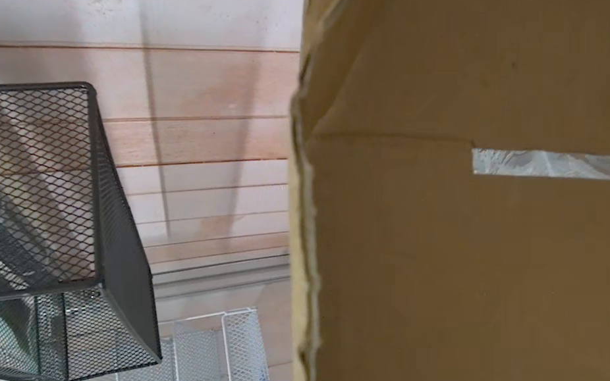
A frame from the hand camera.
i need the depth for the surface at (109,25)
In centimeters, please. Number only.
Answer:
28.7
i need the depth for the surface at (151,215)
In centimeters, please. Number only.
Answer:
50.7
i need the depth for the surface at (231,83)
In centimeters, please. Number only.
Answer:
35.2
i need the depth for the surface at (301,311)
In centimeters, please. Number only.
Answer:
8.4
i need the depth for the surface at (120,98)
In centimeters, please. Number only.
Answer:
34.2
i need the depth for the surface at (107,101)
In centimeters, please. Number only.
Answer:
34.1
